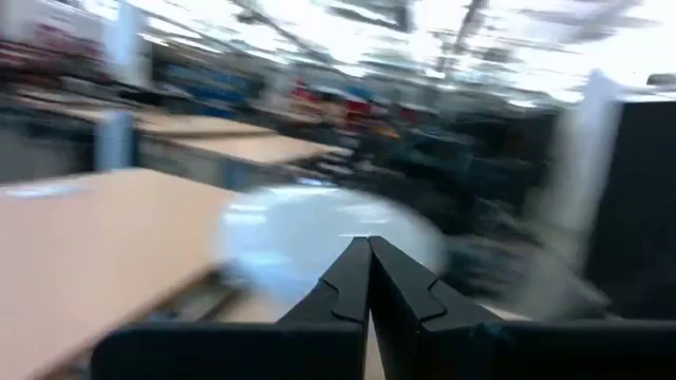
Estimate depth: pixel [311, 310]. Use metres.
About 0.061 m from the camera.
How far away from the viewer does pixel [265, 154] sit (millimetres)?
Looks like 2294 mm.
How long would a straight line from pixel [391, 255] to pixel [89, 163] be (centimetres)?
Looks like 353.8 cm.
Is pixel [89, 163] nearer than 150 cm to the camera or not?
no
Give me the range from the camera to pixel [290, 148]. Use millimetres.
It's about 2774 mm away.
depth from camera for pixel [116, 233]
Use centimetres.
Close to 80.3 cm.
